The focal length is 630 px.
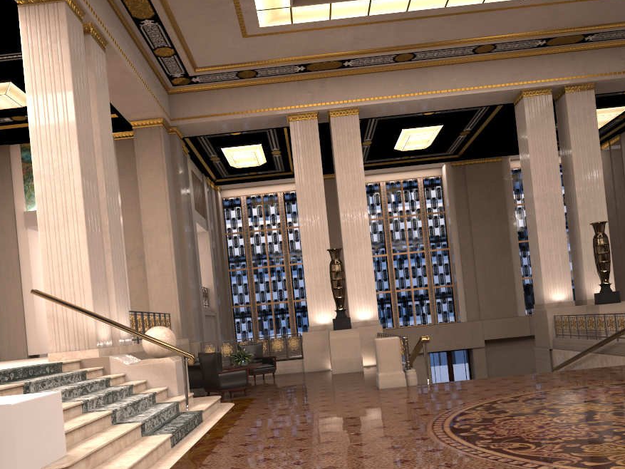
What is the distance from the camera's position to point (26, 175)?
15949 mm

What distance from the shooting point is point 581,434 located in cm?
521

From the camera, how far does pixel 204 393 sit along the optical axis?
1147cm

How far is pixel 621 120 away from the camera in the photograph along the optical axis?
20227mm

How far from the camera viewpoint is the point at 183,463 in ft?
17.9

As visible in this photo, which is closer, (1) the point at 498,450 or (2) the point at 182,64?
(1) the point at 498,450

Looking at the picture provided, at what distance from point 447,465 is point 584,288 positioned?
1236cm

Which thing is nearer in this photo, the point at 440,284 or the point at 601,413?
the point at 601,413

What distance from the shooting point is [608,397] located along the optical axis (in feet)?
23.0

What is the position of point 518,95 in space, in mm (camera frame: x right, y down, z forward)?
(5139, -3418, 16342)

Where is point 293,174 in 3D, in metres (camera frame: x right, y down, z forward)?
(-0.68, -2.08, 22.49)

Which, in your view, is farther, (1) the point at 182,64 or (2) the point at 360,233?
(2) the point at 360,233

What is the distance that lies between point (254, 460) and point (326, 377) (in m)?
7.74

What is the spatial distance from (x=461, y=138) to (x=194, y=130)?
8.66 m

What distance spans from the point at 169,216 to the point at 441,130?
28.9 feet

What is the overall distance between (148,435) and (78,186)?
434cm

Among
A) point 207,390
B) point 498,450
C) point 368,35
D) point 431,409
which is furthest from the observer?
point 368,35

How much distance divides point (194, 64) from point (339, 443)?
11.2 metres

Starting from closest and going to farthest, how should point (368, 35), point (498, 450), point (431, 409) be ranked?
point (498, 450), point (431, 409), point (368, 35)

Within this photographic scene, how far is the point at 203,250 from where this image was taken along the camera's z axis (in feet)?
66.9

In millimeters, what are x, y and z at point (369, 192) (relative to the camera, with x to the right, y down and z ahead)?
(2069, -1487, 23252)

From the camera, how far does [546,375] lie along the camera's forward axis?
955 cm

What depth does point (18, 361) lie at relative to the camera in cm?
1214
